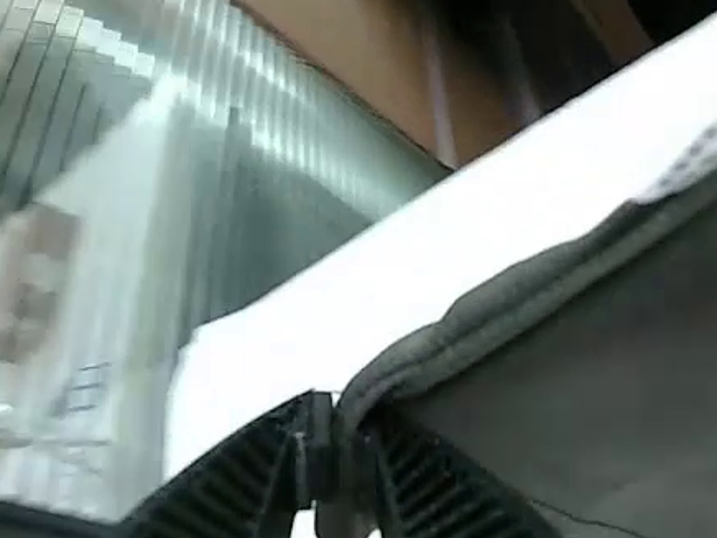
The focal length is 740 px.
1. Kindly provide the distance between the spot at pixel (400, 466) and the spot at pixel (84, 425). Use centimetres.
approximately 68.4 cm
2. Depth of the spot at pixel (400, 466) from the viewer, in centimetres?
approximately 10.8 cm
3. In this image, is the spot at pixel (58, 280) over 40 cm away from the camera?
yes
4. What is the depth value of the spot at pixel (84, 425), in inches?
approximately 28.5 in
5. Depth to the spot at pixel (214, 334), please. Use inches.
approximately 26.8 in
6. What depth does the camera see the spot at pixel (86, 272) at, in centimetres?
approximately 84.6 cm
